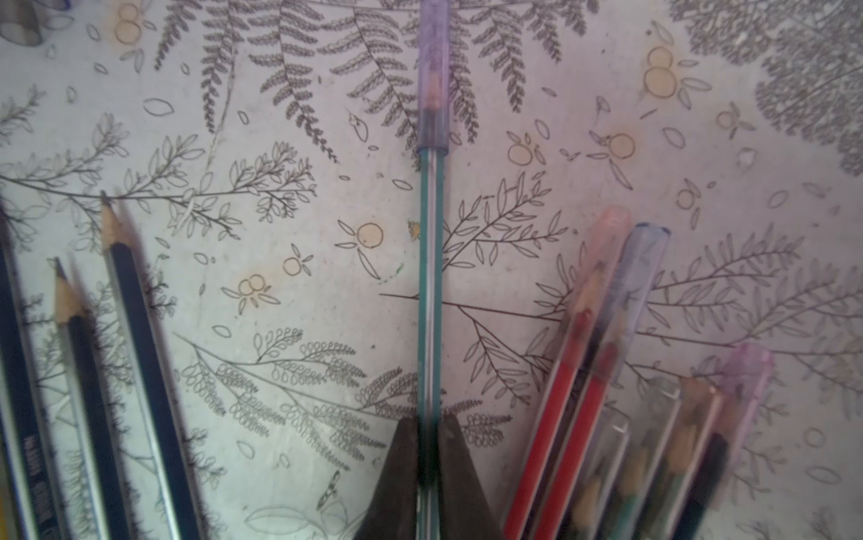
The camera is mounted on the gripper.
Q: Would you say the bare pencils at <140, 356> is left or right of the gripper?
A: left
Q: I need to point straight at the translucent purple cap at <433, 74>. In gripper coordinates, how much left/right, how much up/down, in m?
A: right by 0.001 m / up by 0.095 m
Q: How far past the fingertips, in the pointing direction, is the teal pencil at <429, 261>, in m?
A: approx. 0.025 m
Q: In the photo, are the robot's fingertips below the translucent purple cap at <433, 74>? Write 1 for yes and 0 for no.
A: 1
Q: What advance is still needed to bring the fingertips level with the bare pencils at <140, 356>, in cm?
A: approx. 1.1 cm
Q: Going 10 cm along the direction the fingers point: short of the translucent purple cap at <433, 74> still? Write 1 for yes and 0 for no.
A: 0
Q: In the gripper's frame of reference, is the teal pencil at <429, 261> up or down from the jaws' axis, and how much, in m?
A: up by 0.045 m
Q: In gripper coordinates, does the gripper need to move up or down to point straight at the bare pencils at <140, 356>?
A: up
